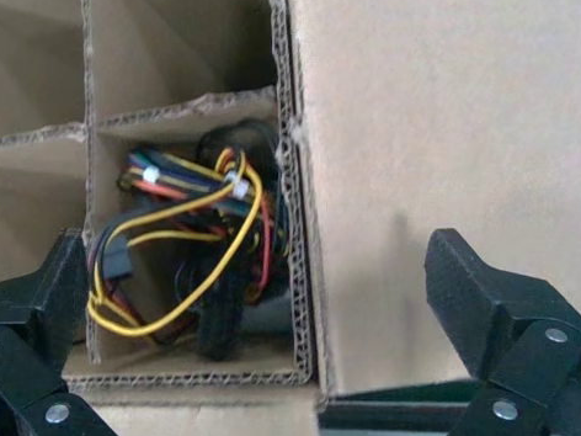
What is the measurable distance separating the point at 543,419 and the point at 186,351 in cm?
19.0

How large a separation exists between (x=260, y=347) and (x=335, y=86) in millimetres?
127

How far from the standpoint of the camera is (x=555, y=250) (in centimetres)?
21.4

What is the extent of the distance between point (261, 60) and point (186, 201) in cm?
21.6

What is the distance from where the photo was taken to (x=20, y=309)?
113 mm

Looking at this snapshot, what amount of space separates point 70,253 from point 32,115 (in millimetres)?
237

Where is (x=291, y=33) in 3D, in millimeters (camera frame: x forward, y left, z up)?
(218, 0, 75)

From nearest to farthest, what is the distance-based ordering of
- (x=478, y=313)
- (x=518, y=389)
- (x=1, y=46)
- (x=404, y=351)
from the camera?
(x=518, y=389) < (x=478, y=313) < (x=404, y=351) < (x=1, y=46)

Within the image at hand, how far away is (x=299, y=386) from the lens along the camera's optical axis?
20.6 centimetres

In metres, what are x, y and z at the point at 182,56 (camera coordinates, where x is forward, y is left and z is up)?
(0.361, 0.074, 0.111)

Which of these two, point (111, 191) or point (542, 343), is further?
point (111, 191)

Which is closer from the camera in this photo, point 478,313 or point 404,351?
point 478,313

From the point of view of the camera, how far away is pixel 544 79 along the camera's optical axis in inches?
8.73

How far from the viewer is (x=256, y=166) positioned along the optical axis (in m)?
0.25

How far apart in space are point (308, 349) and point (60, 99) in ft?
0.87

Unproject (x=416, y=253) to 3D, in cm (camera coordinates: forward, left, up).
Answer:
(20.7, -4.6, -1.3)

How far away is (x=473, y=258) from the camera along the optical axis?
0.476ft

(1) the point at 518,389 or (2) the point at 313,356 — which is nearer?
(1) the point at 518,389

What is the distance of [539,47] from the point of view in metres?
0.22

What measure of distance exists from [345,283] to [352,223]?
0.02 metres

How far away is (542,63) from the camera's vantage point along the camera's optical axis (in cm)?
22.2

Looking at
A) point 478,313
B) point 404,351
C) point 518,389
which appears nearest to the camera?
point 518,389

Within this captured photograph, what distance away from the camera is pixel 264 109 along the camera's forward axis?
0.23 m
